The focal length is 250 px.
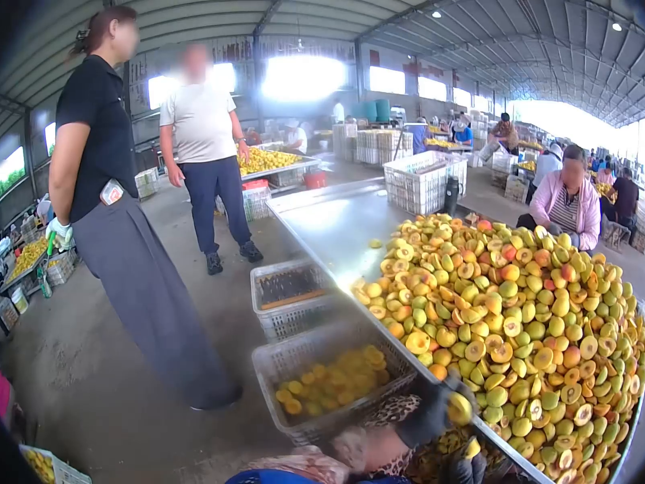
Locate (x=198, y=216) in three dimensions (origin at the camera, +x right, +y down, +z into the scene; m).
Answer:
(-0.891, -0.184, 1.606)

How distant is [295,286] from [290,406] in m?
0.568

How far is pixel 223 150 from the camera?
4.878ft

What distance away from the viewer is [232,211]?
5.589ft

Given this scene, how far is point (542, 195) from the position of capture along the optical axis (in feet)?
3.640

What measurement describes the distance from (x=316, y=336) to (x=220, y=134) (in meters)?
1.362

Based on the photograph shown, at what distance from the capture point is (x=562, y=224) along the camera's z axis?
3.234 ft

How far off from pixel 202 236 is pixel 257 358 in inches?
49.05

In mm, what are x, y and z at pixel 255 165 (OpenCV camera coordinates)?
(-947, -1066, 3252)

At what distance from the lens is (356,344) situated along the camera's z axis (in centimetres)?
104.2

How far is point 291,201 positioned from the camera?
1928 mm

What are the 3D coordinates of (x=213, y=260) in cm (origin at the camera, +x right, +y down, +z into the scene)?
(-86.4, 14.5, 182.9)

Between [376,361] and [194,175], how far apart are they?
5.059 feet

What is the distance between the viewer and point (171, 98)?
115.7 cm

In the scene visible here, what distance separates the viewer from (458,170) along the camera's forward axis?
1.483 metres

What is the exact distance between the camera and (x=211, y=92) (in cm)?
128.7
